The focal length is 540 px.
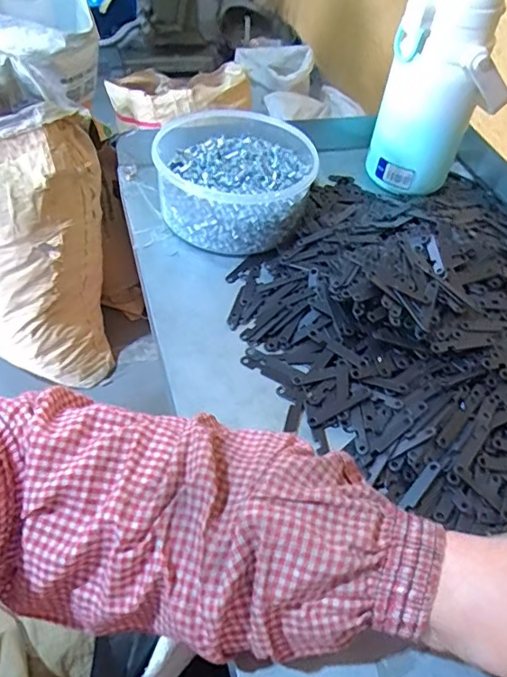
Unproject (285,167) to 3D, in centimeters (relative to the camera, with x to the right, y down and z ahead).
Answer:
(3.1, -16.4, 51.5)

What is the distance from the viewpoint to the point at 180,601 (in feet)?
0.812

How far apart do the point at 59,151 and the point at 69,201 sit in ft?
0.343

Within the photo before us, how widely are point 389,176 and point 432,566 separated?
44.4 centimetres

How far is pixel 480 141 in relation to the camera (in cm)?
61.5

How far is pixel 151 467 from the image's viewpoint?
26.8 cm

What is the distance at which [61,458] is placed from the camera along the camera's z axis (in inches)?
10.45

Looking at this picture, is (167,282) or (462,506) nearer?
(462,506)

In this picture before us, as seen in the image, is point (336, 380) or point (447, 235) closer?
point (336, 380)

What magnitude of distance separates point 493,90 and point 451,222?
0.431 ft

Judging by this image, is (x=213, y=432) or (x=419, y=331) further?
(x=419, y=331)

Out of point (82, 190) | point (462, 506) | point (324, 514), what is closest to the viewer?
point (324, 514)

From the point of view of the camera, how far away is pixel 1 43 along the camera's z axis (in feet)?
4.205

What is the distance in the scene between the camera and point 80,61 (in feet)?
4.588

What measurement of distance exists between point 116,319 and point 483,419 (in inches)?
53.09

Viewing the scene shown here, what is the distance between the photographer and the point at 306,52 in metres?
2.131

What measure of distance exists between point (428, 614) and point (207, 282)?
31.6 centimetres

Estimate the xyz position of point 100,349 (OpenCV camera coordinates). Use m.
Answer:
(-0.403, 0.030, 1.416)

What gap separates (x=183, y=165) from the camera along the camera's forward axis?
1.694 feet

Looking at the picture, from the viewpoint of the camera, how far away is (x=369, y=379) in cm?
39.6

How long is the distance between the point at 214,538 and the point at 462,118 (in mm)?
476

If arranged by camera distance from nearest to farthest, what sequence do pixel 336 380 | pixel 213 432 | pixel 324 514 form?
pixel 324 514, pixel 213 432, pixel 336 380

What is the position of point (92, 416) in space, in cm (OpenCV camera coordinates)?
(-8.5, 4.1, 28.3)
